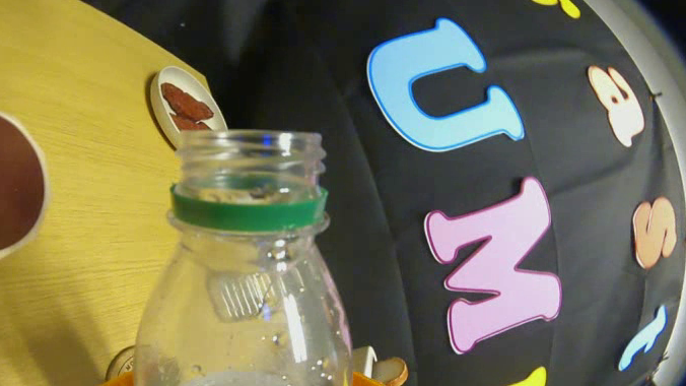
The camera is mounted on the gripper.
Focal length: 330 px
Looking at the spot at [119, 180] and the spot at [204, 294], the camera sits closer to the spot at [204, 294].
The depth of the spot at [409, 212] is 0.630 meters.
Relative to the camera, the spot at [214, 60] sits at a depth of 0.736 meters.
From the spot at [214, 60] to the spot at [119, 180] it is 0.555 meters.
